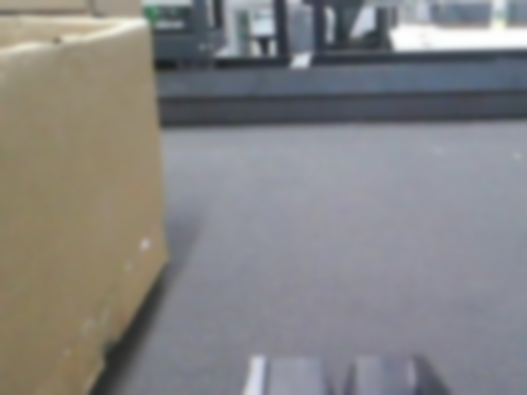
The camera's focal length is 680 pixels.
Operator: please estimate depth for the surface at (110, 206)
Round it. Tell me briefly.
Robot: Maybe 0.41 meters.
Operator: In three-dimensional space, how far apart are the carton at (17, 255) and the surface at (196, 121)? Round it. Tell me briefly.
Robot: About 0.72 meters, straight-line.
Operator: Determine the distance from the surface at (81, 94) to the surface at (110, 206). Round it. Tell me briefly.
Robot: Straight line: 0.07 meters.
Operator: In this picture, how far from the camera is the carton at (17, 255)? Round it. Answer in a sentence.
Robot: The camera is 0.30 meters from the carton at (17, 255).
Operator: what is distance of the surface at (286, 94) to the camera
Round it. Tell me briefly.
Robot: 0.98 meters or so.
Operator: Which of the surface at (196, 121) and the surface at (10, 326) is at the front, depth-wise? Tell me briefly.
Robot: The surface at (10, 326), it seems.
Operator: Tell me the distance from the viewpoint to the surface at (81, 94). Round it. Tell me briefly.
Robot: Maybe 0.37 meters.
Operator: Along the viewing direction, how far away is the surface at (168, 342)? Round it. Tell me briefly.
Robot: Estimated at 0.43 meters.
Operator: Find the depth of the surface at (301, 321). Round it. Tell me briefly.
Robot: About 0.45 meters from the camera.
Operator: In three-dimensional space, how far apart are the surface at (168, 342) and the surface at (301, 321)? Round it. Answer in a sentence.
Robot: My estimate is 0.09 meters.
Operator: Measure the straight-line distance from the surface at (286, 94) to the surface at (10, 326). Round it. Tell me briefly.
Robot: Approximately 0.73 meters.
